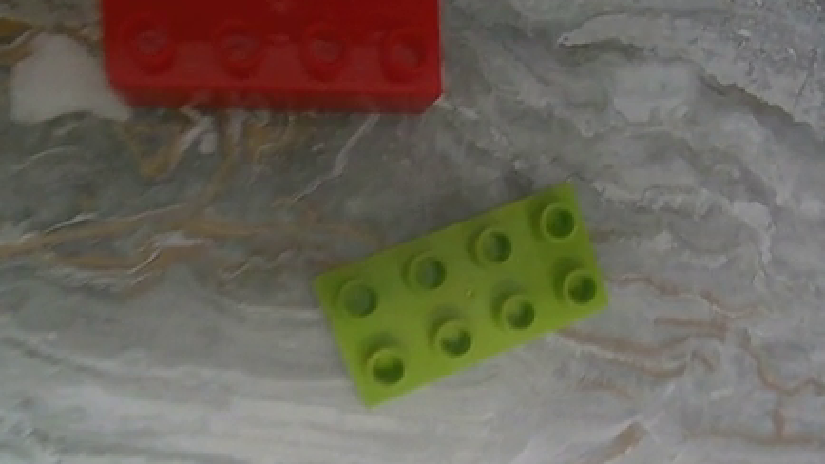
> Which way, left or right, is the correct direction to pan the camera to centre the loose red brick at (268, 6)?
left
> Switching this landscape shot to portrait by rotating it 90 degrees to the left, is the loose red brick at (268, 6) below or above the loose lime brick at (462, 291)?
below
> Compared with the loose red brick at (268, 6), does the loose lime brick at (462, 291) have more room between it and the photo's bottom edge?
no
